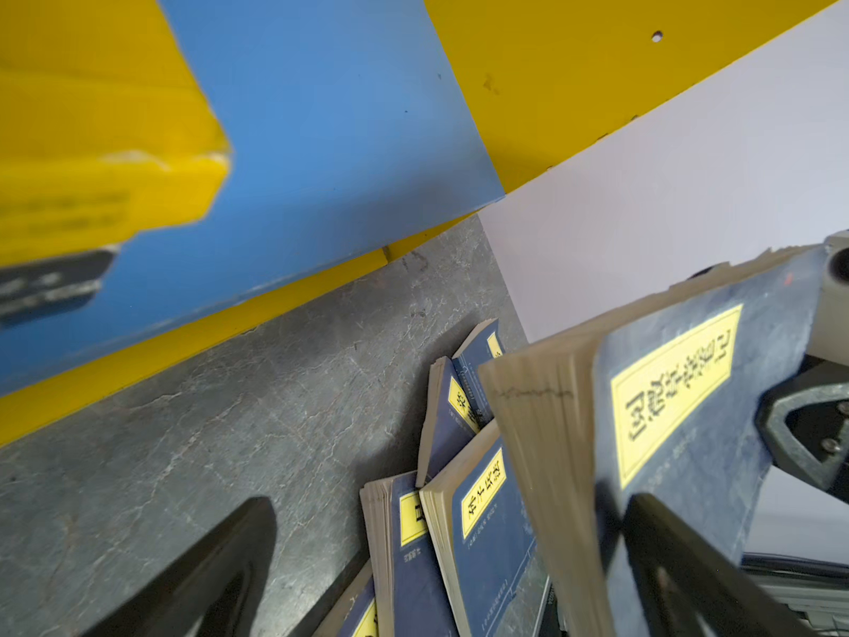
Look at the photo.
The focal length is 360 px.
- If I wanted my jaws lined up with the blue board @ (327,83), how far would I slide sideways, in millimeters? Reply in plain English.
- Laterally, the blue board @ (327,83) lies away from the gripper tips by 48 mm to the left.
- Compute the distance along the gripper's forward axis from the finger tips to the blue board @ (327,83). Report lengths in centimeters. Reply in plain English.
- Along the gripper's pointing direction, the blue board @ (327,83) lies ahead of the fingertips by 12.1 cm.
